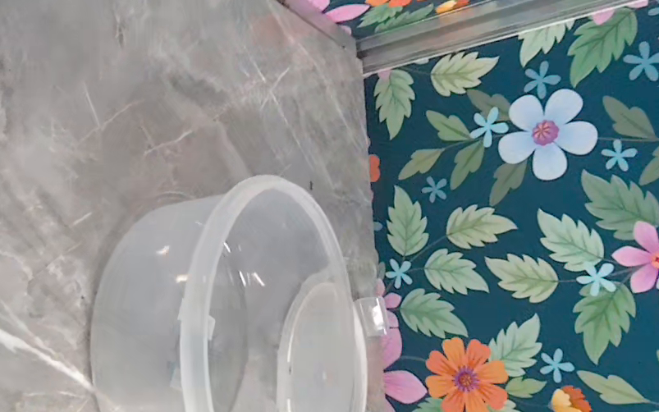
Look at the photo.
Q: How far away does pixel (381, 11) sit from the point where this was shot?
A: 61 centimeters
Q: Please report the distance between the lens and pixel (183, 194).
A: 33 centimeters
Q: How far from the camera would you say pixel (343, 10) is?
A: 59 centimeters
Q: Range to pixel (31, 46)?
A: 24 centimeters
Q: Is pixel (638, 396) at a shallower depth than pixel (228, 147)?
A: No
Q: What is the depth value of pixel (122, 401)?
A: 25 centimeters
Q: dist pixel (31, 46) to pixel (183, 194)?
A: 12 centimeters
